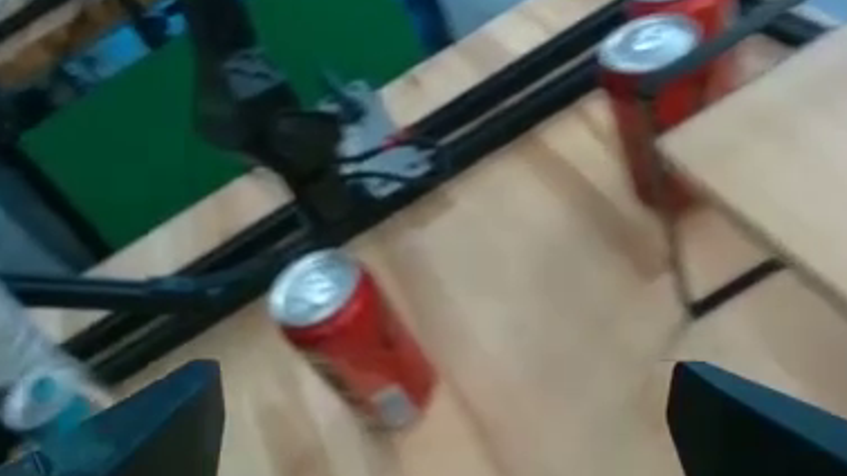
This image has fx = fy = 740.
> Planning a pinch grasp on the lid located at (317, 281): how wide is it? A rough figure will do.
~6 cm
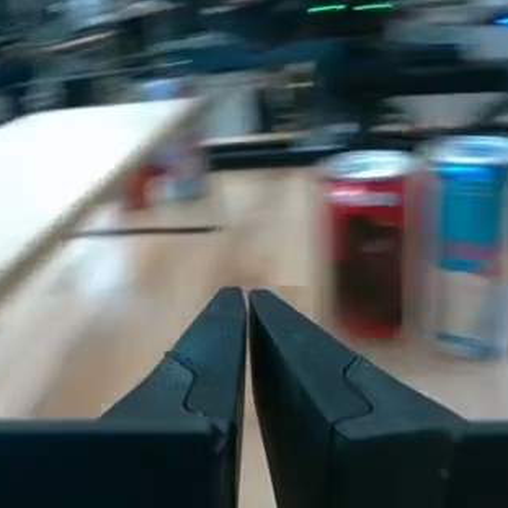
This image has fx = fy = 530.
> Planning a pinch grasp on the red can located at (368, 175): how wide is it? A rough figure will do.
~6 cm
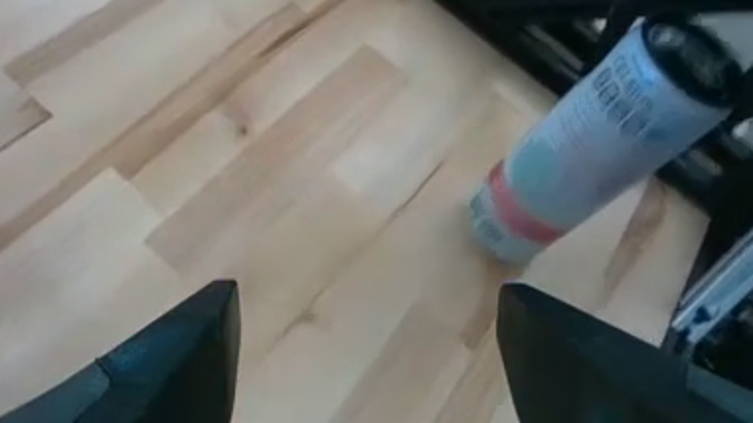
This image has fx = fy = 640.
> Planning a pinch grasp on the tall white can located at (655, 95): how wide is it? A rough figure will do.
~5 cm
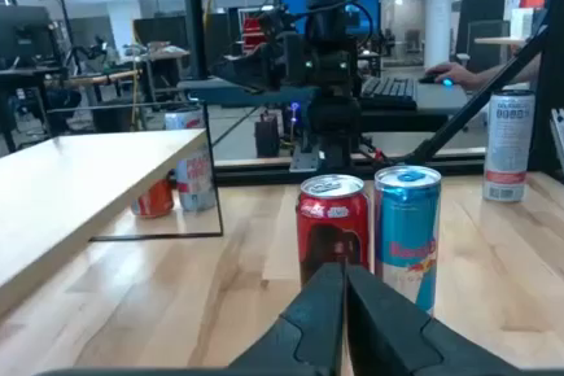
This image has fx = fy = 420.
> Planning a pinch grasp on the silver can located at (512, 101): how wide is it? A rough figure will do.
~5 cm
